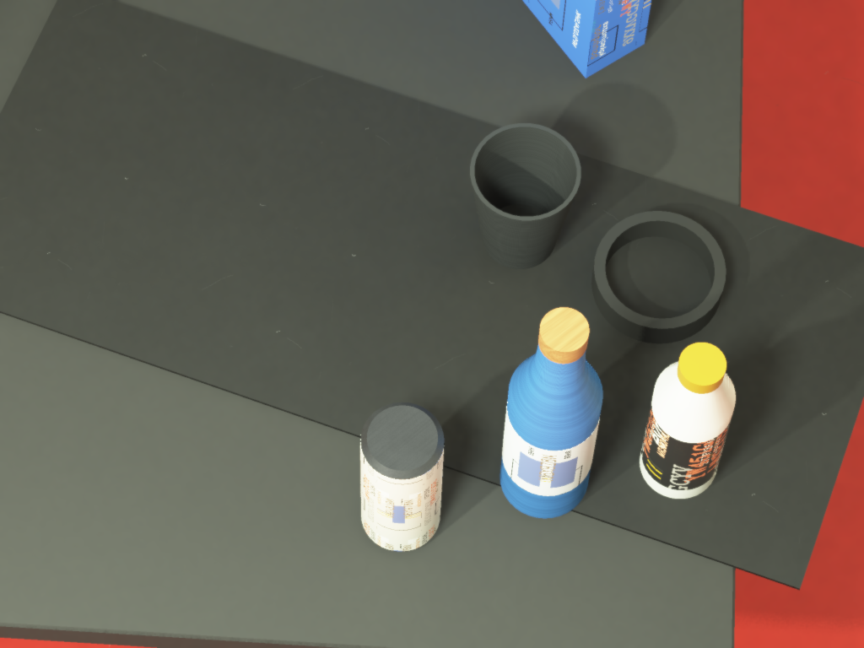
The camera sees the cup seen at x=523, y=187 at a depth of 200 cm.
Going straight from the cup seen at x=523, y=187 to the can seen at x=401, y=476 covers 30 cm.
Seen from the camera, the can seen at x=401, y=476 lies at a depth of 179 cm.
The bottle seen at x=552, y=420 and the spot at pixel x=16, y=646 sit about 89 cm from each other.
